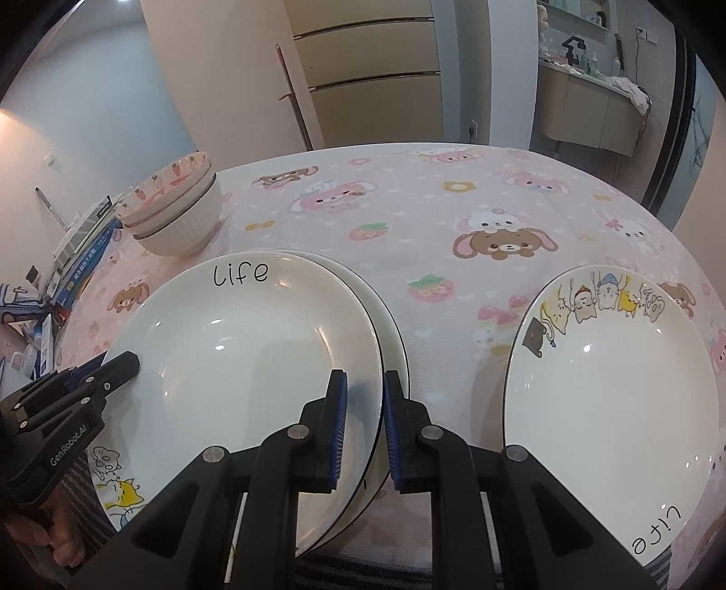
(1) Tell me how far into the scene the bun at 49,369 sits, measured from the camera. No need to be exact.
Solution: Bun not found
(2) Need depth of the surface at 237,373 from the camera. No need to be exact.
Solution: Approx. 0.17 m
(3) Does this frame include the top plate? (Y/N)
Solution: Y
